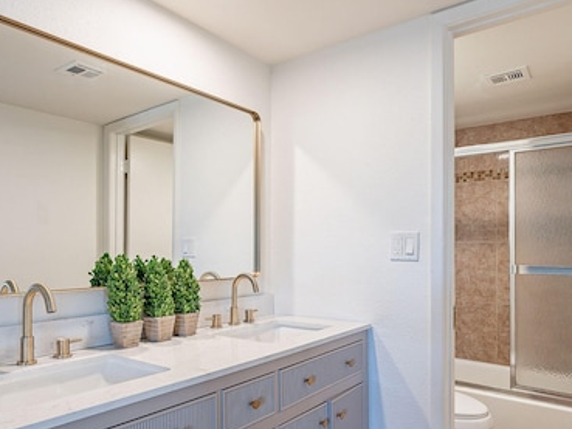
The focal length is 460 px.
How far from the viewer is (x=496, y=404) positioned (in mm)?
2770

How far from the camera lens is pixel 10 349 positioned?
4.18 feet

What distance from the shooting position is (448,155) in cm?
190

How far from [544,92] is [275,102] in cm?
165

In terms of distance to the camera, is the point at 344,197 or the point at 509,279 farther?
the point at 509,279

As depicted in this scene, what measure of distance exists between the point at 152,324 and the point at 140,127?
2.43 ft

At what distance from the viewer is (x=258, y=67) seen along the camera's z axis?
237cm

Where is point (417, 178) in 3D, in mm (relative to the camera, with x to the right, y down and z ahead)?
(538, -141, 1947)

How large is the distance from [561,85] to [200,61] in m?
2.08

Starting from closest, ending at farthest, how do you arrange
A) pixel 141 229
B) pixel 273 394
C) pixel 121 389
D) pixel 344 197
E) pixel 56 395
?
1. pixel 121 389
2. pixel 56 395
3. pixel 273 394
4. pixel 141 229
5. pixel 344 197

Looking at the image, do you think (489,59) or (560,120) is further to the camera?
(560,120)

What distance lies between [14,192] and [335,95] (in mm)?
1434

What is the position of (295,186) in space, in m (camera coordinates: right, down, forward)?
(0.04, -0.13, 2.31)

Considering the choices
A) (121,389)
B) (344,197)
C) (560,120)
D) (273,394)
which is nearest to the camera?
(121,389)

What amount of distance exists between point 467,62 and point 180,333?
6.44 feet

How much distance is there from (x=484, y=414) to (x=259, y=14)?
2.09m

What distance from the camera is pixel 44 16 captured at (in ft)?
4.79

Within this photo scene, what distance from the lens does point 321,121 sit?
225cm

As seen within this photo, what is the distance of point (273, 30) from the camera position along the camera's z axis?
6.78 ft

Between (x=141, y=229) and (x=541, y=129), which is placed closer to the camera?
(x=141, y=229)

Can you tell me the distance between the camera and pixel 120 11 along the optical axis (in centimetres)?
168

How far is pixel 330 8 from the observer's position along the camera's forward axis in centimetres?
190

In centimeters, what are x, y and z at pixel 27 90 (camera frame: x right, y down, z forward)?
(-81, -38, 143)
